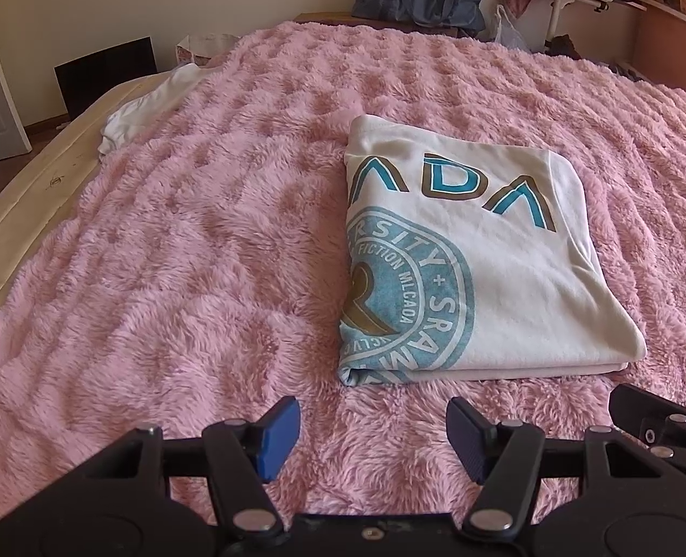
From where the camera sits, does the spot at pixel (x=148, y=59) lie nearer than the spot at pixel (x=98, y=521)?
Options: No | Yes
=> No
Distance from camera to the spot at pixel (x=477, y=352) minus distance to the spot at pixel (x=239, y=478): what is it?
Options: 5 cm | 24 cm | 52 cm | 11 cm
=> 11 cm
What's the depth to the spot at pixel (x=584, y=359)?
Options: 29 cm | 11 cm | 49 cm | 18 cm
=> 18 cm
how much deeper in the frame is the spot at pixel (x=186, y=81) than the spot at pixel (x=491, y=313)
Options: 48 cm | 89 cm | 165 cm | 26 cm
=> 48 cm
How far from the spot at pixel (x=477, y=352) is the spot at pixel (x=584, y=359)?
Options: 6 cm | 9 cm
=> 6 cm
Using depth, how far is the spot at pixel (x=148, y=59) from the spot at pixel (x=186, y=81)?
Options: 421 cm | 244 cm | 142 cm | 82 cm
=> 142 cm
